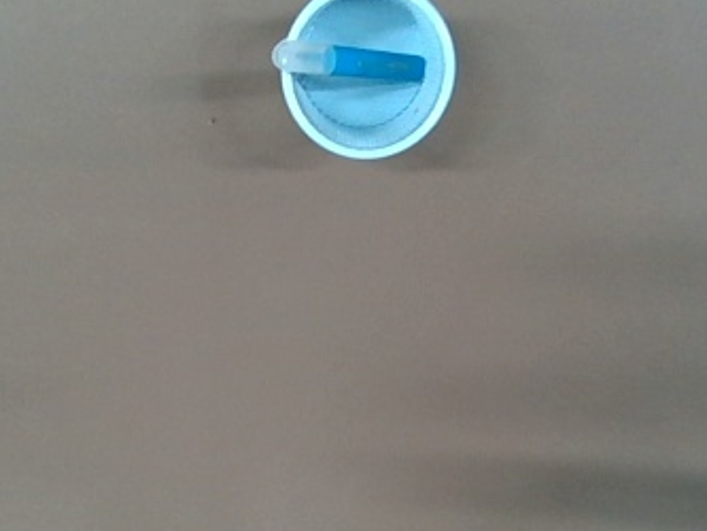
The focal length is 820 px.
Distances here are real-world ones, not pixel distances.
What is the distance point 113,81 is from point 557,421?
38.9cm

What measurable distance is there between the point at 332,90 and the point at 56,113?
18.1 centimetres

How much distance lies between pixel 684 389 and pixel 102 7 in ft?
1.554

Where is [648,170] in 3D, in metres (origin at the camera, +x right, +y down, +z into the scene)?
(0.192, -0.060, 0.559)

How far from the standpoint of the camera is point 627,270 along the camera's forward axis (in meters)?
0.576

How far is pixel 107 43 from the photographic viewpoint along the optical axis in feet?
1.742

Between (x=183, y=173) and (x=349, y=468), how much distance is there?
248 millimetres

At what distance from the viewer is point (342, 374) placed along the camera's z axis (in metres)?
0.591

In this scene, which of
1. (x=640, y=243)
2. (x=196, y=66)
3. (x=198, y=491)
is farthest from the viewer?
(x=198, y=491)

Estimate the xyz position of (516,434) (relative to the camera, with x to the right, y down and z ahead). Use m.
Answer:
(0.121, 0.125, 0.606)

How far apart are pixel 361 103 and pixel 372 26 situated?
46 mm

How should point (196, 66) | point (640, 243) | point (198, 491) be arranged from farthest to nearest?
point (198, 491) → point (640, 243) → point (196, 66)

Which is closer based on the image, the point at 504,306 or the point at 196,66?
the point at 196,66

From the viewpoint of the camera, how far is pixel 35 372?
1.925ft

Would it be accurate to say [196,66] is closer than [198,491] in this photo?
Yes

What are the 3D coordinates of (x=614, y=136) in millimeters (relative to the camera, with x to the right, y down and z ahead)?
(167, -81, 553)

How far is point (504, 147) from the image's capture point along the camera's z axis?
553 millimetres

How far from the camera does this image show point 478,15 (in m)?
0.533

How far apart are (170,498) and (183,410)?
76 mm

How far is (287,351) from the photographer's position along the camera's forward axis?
58.6cm

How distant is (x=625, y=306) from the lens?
58.2 centimetres

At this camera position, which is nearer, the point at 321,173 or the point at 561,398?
the point at 321,173

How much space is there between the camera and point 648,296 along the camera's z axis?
580mm
